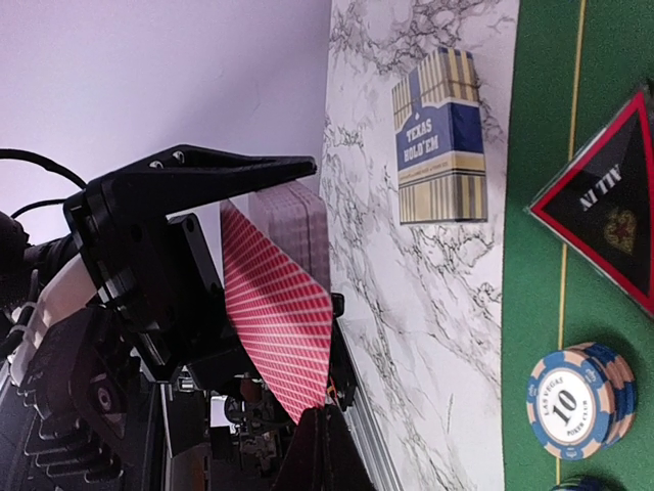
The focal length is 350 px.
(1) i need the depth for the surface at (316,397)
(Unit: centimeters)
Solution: 8.9 cm
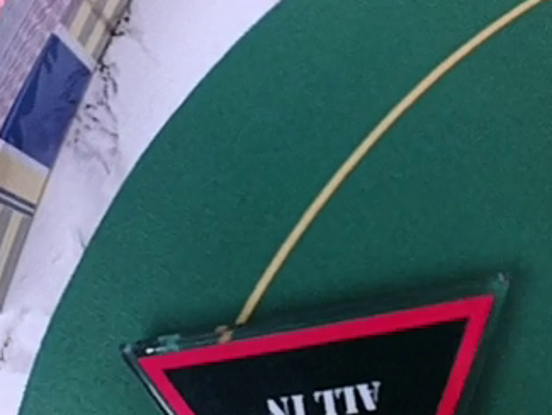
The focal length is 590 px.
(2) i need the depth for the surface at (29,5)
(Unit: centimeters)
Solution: 10.2 cm
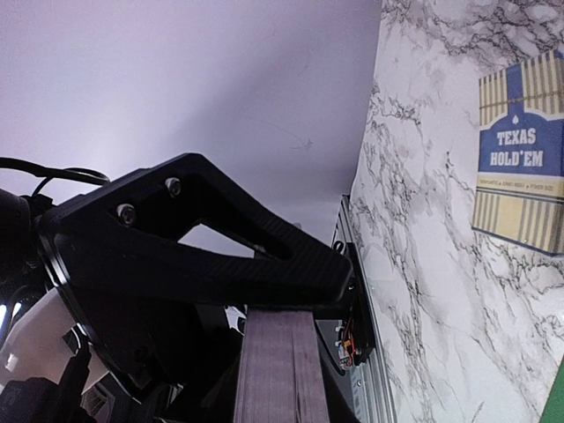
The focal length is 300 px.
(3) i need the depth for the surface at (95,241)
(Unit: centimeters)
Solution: 6.8 cm
